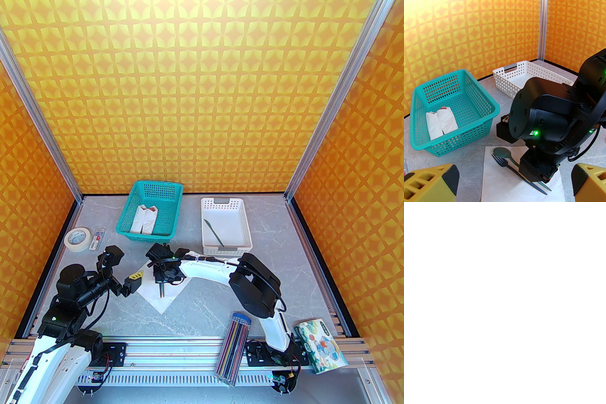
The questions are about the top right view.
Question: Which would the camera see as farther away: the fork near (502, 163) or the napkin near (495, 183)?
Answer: The fork, it's more distant.

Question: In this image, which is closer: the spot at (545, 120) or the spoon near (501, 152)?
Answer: Going with the spot at (545, 120).

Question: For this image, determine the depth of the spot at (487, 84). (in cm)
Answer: Around 64.1 cm.

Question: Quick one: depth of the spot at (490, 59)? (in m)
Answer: The camera is 0.689 m from the spot at (490, 59).

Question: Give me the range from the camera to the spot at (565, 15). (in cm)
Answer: 62.7 cm or so.

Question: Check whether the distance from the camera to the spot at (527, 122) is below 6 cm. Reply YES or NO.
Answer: NO

